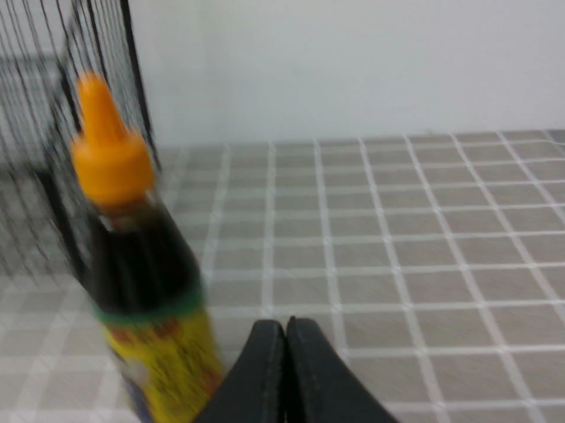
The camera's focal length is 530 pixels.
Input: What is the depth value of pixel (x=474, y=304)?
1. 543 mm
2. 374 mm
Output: 2.
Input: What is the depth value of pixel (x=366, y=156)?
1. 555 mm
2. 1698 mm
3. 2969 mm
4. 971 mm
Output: 1.
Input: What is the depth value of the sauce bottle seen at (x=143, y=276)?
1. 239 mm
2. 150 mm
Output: 1.
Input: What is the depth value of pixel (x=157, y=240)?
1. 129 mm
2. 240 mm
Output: 2.
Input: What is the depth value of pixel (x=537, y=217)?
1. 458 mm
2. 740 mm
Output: 1.
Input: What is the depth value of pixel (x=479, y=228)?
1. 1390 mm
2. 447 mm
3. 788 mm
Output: 2.
